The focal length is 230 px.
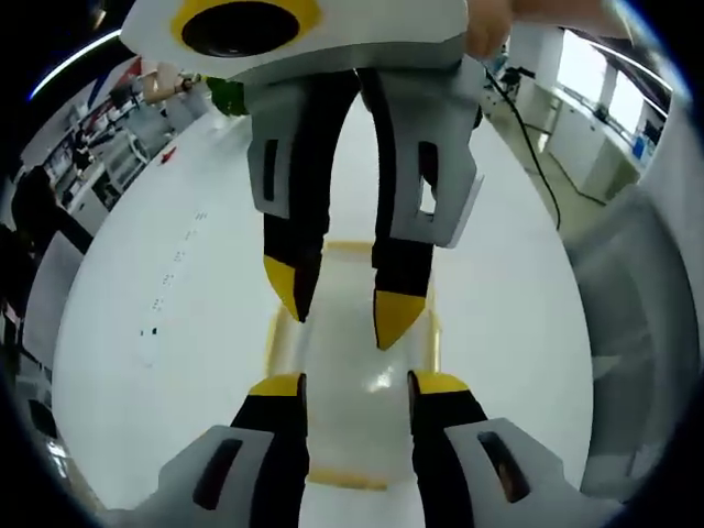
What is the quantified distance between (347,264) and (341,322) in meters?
0.069

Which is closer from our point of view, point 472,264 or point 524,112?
point 472,264

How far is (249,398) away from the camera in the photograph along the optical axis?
0.075 m

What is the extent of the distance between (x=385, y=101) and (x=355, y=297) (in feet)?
0.653

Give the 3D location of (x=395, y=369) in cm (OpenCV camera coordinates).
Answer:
(3.5, 9.6, 19.9)

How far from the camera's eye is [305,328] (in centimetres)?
22.5

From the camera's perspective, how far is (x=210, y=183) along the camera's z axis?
0.389 metres

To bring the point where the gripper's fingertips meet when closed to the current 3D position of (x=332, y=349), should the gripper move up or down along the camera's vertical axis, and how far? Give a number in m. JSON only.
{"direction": "down", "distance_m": 0.030}

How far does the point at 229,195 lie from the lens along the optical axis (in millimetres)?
356

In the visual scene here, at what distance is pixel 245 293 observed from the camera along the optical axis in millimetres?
250

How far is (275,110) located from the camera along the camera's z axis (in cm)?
7.6

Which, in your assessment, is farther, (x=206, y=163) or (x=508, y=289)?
(x=206, y=163)

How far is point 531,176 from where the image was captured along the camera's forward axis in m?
1.678

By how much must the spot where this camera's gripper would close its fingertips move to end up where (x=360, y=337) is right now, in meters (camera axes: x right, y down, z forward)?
(0.005, 0.019, 0.094)

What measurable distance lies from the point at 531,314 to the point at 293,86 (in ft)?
0.977

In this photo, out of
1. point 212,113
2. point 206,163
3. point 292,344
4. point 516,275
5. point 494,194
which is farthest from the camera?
point 212,113

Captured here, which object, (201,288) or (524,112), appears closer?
(201,288)

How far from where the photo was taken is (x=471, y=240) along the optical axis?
0.273m

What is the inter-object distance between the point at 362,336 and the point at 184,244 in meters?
0.315

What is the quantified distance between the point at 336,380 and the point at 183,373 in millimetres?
187

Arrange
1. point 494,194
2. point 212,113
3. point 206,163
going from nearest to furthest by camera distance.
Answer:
point 494,194
point 206,163
point 212,113

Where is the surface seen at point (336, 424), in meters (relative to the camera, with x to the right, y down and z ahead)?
(-0.020, 0.142, 0.173)

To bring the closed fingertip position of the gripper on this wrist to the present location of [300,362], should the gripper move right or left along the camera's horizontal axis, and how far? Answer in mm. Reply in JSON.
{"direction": "left", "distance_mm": 52}

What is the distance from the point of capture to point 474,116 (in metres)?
0.055

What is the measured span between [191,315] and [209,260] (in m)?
0.083

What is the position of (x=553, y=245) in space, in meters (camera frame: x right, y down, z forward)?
(0.298, -0.029, 0.261)

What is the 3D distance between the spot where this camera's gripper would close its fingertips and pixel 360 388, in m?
0.091
